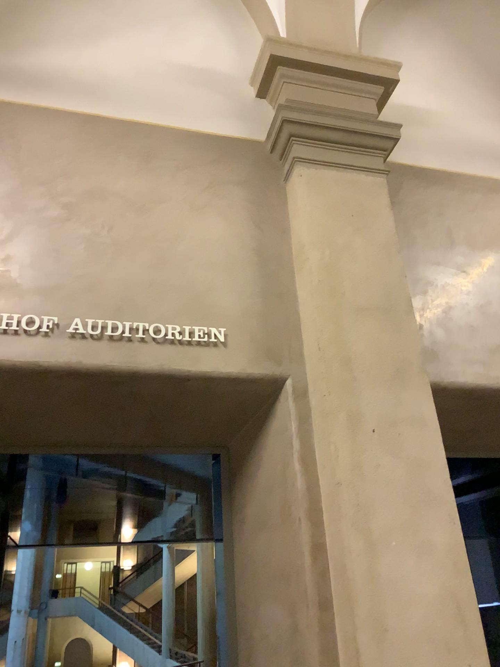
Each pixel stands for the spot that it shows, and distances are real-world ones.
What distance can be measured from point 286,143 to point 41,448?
2.06 meters

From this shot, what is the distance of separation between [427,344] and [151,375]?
1.50 meters

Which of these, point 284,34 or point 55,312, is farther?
point 284,34

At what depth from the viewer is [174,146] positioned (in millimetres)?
3096

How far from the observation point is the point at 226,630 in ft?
8.96

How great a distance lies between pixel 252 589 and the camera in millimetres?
2543

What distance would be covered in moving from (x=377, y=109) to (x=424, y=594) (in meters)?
2.67

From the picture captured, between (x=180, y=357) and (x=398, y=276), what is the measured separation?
1.21m

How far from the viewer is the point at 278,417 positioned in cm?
262

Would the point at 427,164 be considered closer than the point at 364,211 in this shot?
No

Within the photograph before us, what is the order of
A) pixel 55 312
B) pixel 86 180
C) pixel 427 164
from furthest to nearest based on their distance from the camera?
1. pixel 427 164
2. pixel 86 180
3. pixel 55 312

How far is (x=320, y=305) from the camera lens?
2641 millimetres

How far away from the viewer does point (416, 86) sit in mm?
3986

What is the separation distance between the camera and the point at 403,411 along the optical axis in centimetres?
248

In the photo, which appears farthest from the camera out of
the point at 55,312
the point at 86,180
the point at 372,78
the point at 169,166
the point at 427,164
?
the point at 427,164

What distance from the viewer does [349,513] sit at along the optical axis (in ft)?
7.23

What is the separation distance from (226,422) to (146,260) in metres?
0.90

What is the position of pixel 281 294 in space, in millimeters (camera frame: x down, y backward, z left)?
(-163, -2818, -164)

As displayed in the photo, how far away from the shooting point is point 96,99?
309 centimetres

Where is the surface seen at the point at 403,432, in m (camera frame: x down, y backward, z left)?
(0.46, -2.43, -0.68)

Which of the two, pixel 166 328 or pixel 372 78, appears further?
pixel 372 78

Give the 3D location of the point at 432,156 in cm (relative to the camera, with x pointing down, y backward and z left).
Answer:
(-111, -363, -120)

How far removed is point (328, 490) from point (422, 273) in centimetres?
147
